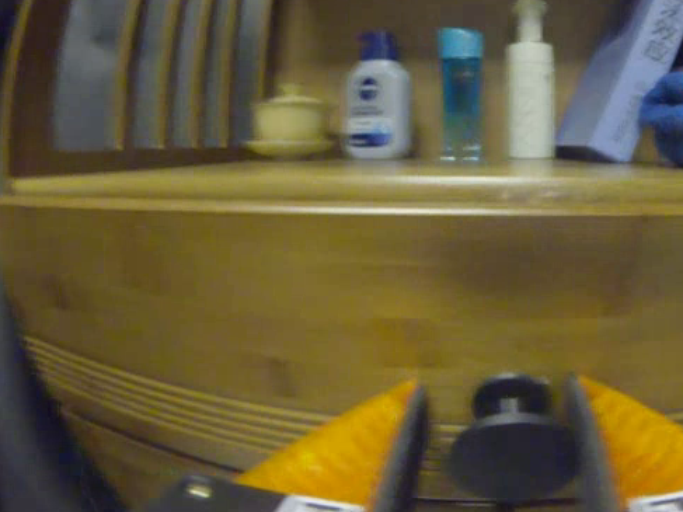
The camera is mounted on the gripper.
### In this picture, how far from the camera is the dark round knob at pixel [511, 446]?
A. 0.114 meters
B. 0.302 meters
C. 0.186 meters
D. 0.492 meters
A

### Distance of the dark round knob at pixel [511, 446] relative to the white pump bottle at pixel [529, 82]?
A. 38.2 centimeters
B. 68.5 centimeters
A

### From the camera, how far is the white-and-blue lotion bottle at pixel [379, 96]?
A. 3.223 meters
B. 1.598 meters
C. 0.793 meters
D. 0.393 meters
D

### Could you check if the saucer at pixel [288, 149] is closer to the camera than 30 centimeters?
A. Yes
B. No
B

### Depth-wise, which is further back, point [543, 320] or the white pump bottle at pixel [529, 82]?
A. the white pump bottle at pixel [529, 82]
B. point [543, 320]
A

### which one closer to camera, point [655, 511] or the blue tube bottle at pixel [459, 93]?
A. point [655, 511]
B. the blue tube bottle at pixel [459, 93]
A

